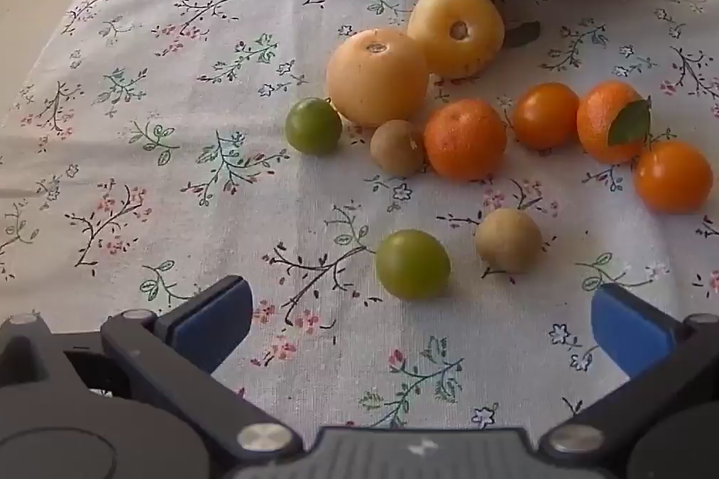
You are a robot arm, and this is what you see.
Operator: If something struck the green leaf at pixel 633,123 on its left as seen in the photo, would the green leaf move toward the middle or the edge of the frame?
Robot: The edge.
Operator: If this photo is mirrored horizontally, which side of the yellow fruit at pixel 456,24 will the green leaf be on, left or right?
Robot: Left.
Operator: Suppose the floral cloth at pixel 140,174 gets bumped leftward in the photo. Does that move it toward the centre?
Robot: No.
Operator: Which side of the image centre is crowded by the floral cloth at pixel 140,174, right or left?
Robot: Left.
